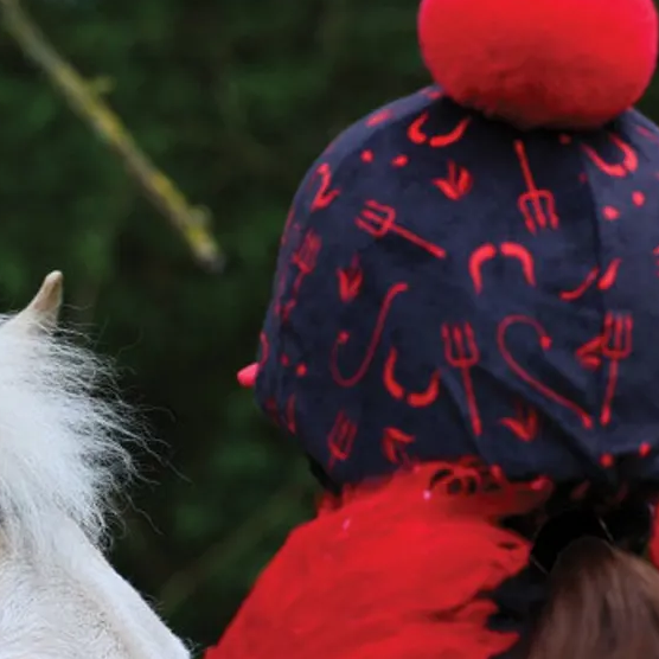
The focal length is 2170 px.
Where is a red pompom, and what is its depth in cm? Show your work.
Location: (539, 31)
Opposite edges: (421, 10), (656, 52)
Apparent span = √((656 - 421)² + (52 - 10)²) = 239 px
Physical span ≈ 11.5 cm
Distance from the camera = focal length × physical span / apparent span = 2170 × 11.5 / 239 = 104.4 cm
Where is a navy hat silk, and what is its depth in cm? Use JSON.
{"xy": [500, 305], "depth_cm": 100.6}
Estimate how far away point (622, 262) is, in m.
1.022
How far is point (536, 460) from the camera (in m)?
1.008
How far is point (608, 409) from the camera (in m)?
1.014
